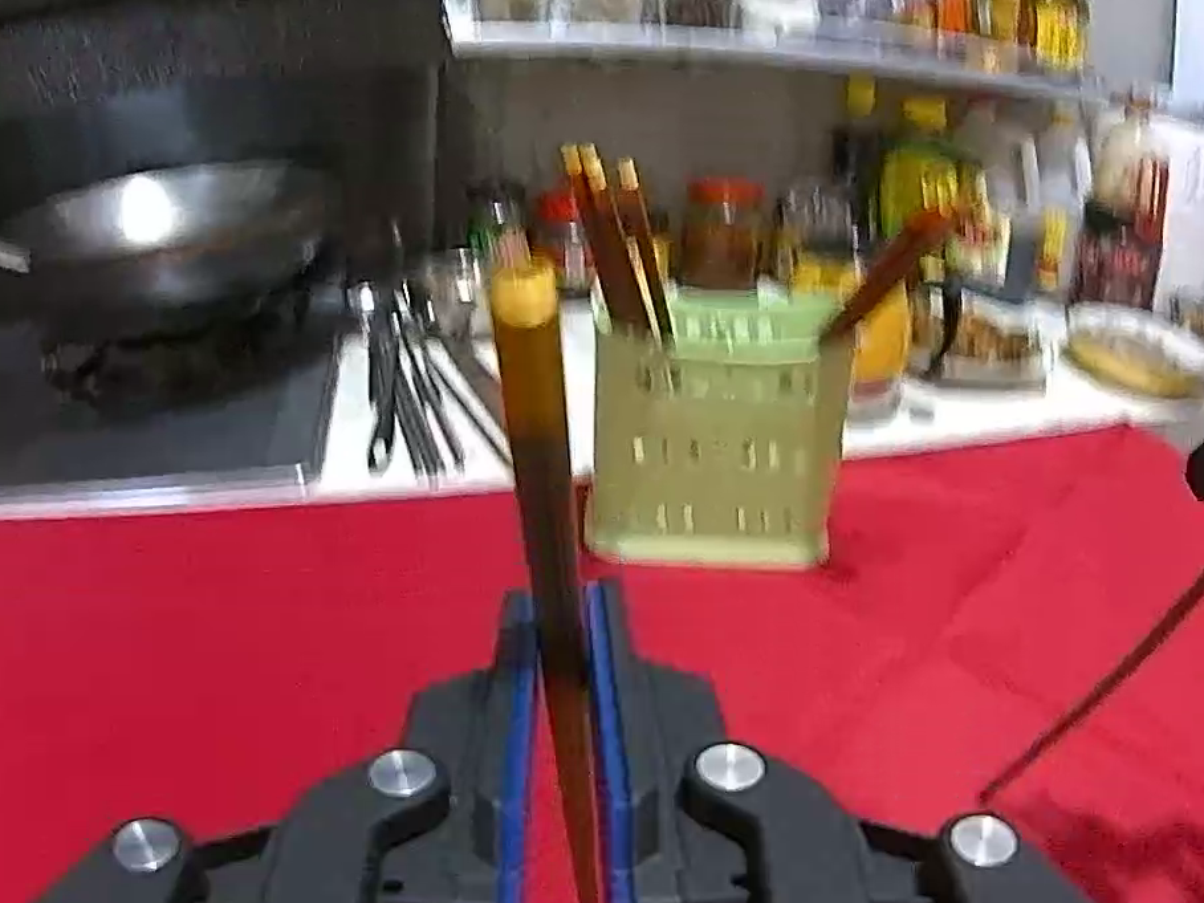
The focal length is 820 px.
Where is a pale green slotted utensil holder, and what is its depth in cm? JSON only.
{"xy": [714, 431], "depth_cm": 41.2}
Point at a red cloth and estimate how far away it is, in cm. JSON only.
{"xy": [21, 688], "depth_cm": 32.5}
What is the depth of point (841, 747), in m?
0.32
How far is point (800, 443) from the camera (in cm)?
41.2
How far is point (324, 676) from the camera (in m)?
0.36
